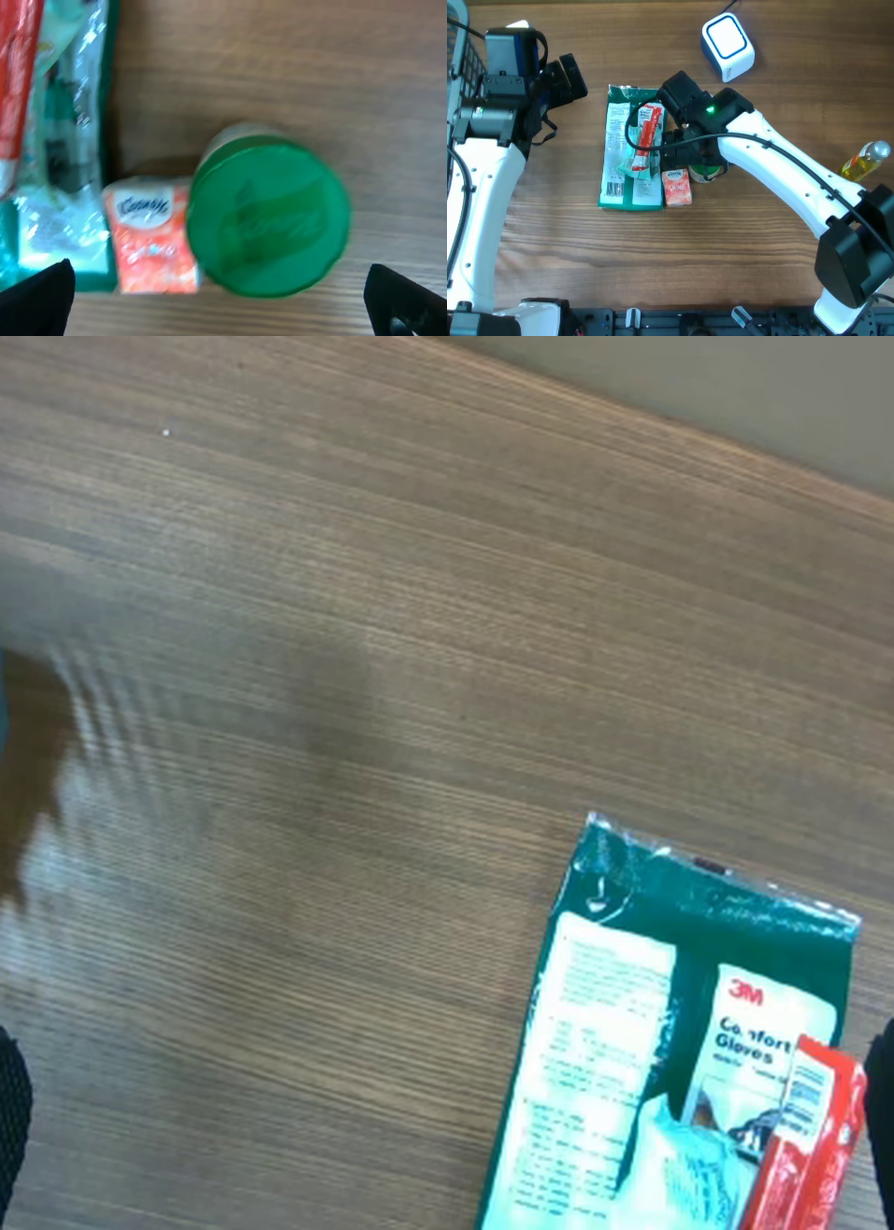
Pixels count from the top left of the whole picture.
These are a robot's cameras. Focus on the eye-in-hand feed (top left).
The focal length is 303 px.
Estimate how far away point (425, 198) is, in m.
0.200
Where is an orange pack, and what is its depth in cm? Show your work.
Pixel: (151, 236)
Edges: (146, 176), (158, 292)
Apparent size = √((158 - 146)² + (292 - 176)²) = 117 px
Actual size ≈ 7.5 cm
Distance = focal length · actual size / apparent size = 303 · 7.5 / 117 = 19.4 cm
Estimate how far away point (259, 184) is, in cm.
11.3
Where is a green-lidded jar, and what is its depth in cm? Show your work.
Pixel: (268, 215)
Edges: (194, 182), (340, 255)
Apparent size = √((340 - 194)² + (255 - 182)²) = 163 px
Actual size ≈ 6.6 cm
Distance = focal length · actual size / apparent size = 303 · 6.6 / 163 = 12.3 cm
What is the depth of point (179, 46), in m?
0.181
